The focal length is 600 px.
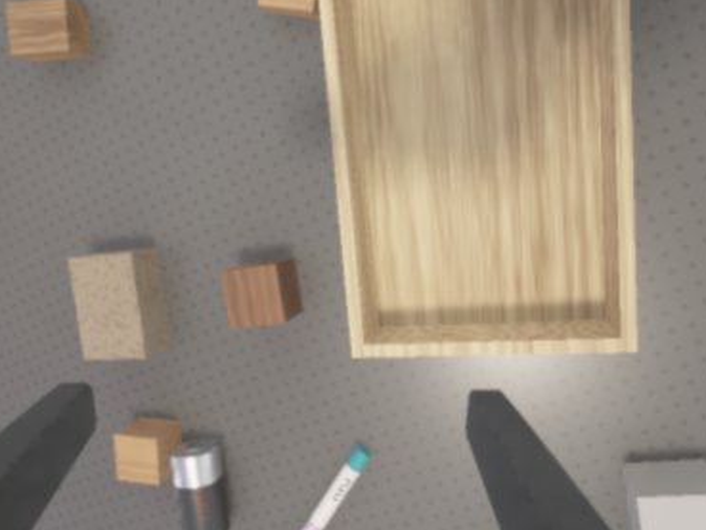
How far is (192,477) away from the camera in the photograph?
1.258 ft

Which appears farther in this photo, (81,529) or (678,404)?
(81,529)

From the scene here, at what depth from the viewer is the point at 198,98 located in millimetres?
383

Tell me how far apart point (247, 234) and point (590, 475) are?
9.98 inches

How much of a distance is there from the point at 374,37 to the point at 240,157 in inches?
4.27

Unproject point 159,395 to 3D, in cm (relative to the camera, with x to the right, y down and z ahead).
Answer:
(-13.8, 9.3, 41.9)

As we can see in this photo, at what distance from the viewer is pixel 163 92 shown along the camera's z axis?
388mm

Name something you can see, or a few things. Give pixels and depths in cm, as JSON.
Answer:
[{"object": "box", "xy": [121, 305], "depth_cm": 37.8}, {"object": "tray", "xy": [483, 136], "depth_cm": 34.3}, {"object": "battery", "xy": [199, 490], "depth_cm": 38.5}, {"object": "block", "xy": [263, 293], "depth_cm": 35.2}, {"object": "pen", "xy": [326, 507], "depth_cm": 38.7}]

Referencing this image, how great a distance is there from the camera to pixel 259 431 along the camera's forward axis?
40.4 centimetres

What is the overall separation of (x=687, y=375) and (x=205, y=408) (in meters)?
0.30

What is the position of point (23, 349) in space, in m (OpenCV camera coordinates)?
(-0.250, 0.064, 0.442)

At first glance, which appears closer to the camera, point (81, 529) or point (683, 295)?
point (683, 295)

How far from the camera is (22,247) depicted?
1.411ft

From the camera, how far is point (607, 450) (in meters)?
0.35

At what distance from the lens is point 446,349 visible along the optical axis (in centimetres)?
31.7

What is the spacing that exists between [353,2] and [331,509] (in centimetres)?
31.2

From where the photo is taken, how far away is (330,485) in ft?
1.30
